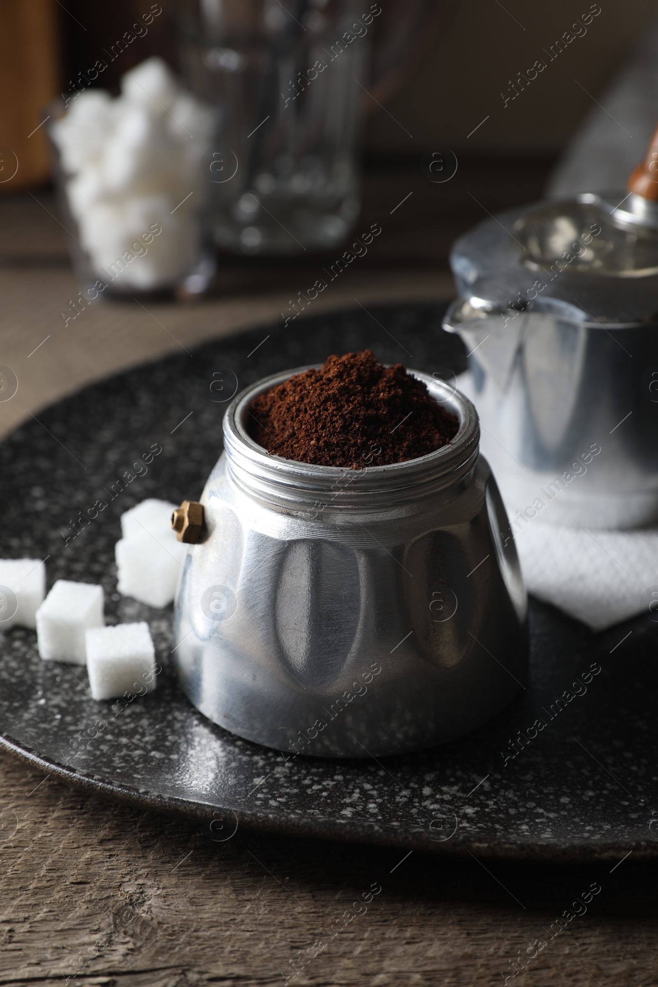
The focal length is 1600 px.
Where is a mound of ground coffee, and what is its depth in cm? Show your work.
Position in the image: (350, 415)
Edge pixels: (250, 415), (453, 417)
Apparent size = sqrt((453 - 250)^2 + (417 - 415)^2) = 203 px
True size: about 4.5 cm
Depth = focal length * true size / apparent size = 1600 * 4.5 / 203 = 35.5 cm
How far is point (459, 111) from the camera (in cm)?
83.8
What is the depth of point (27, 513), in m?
0.44
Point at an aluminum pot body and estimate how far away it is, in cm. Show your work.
Position in the image: (351, 596)
Edge pixels: (177, 611), (520, 585)
Apparent size = sqrt((520 - 177)^2 + (611 - 585)^2) = 344 px
True size: about 7.6 cm
Depth = focal length * true size / apparent size = 1600 * 7.6 / 344 = 35.3 cm
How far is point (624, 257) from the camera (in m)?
0.41
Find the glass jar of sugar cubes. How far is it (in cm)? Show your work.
Position in the image: (135, 185)
Edge pixels: (127, 72), (141, 293)
Apparent size = sqrt((141 - 127)^2 + (293 - 72)^2) = 221 px
True size: about 8.4 cm
Depth = focal length * true size / apparent size = 1600 * 8.4 / 221 = 60.8 cm
